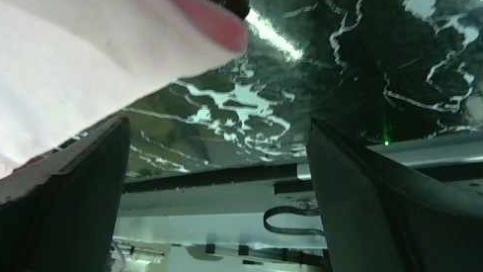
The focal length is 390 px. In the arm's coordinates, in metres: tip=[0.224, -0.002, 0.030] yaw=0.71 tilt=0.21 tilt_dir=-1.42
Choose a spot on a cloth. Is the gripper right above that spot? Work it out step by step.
Cloth: pixel (37, 30)
Where the gripper would land: (223, 66)
Error right in the picture ≈ -0.072 m
Error up in the picture ≈ 0.019 m
Picture right, in the arm's axes = (cos(yaw), sin(yaw)) = (cos(0.71), sin(0.71)) = (0.758, 0.652)
Picture up, in the arm's axes = (-sin(yaw), cos(yaw)) = (-0.652, 0.758)
Move = error right × picture right + error up × picture up = -0.072 × (0.758, 0.652) + 0.019 × (-0.652, 0.758) = (-0.067, -0.033) m
New position = tip + move = (0.224, -0.002) + (-0.067, -0.033) = (0.157, -0.035) m
Length of the move = √((-0.067)² + (-0.033)²) = 0.075 m
Lined up (within 0.02 m)? 0.075 ≥ 0.02, so no
